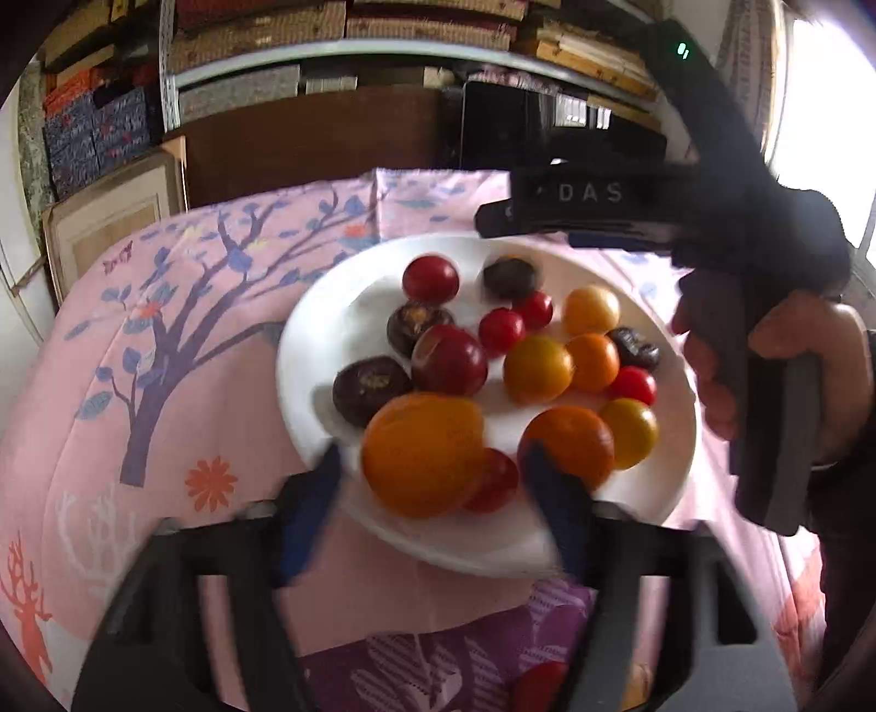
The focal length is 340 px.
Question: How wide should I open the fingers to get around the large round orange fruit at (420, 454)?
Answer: approx. 4.6 centimetres

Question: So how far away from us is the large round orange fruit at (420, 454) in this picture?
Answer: approx. 11.0 centimetres

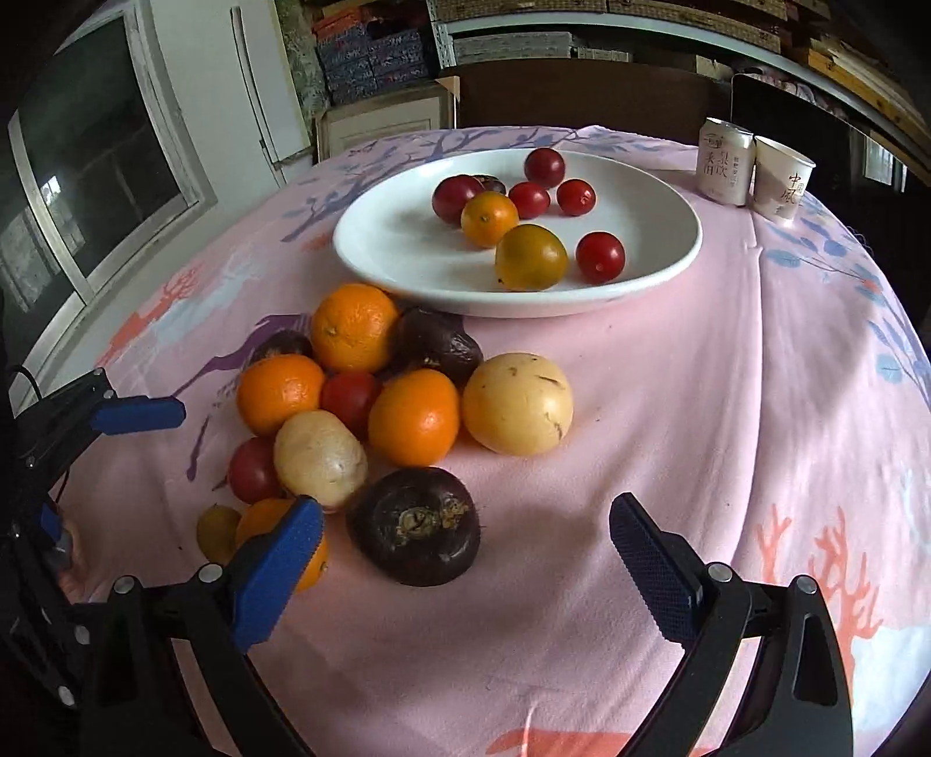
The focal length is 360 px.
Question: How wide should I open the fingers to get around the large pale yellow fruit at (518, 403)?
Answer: approx. 4.2 centimetres

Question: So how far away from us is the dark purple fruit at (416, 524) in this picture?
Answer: approx. 10.4 centimetres

